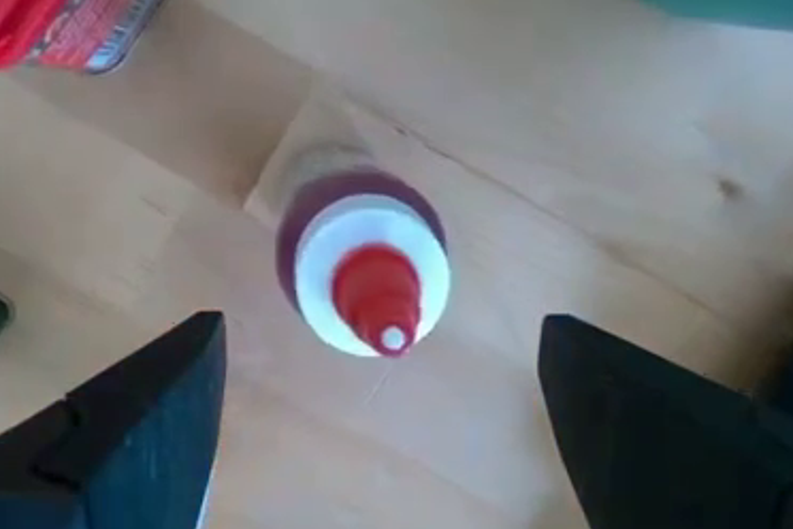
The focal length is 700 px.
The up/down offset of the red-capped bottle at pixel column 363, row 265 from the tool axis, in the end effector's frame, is 0.009 metres up.
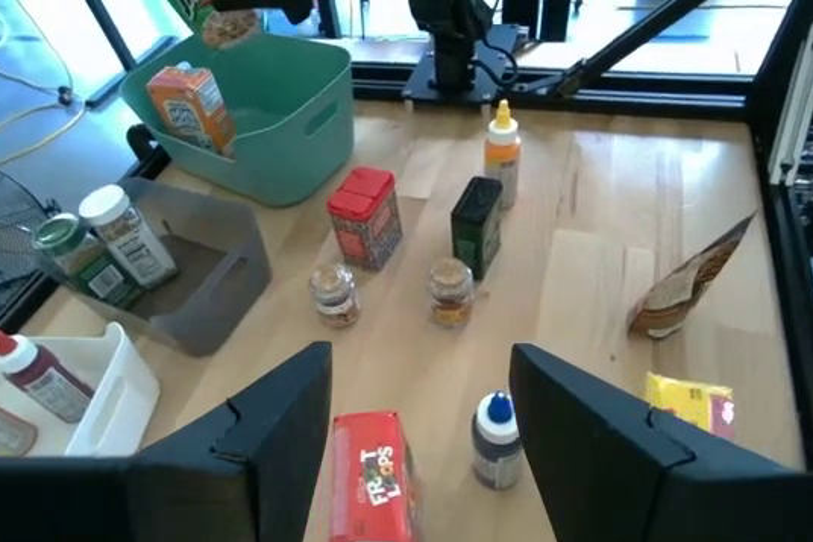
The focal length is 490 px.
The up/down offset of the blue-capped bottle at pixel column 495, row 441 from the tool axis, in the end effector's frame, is 0.135 metres down.
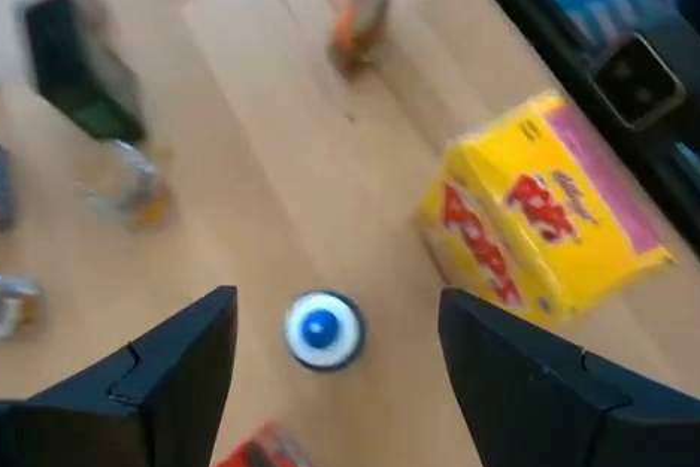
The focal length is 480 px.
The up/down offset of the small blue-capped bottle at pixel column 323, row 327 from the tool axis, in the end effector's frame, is 0.043 metres down.
